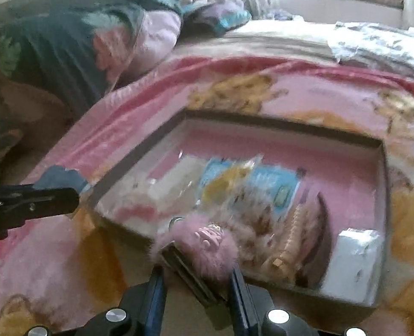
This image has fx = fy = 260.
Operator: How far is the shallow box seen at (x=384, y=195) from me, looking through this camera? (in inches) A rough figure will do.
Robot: Around 9 inches.
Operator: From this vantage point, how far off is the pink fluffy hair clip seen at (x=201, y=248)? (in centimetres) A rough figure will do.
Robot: That's 11 centimetres.
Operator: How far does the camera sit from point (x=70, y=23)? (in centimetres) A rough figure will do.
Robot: It's 47 centimetres away.
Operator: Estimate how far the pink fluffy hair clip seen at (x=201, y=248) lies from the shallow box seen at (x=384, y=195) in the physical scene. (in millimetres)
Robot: Around 218 millimetres.
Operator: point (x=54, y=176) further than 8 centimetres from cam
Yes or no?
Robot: yes
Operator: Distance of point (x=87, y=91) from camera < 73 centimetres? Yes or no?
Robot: yes
